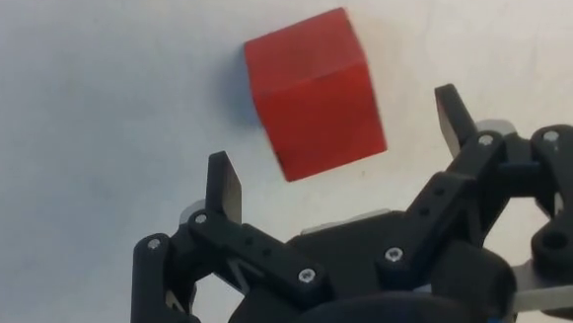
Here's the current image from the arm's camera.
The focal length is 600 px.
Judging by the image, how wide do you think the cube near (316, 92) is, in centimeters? 4.8
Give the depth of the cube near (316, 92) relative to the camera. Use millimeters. 246
